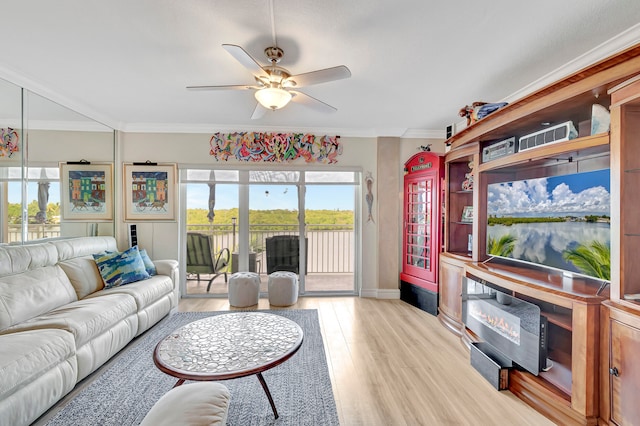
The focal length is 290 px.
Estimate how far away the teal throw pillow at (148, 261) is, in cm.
350.2
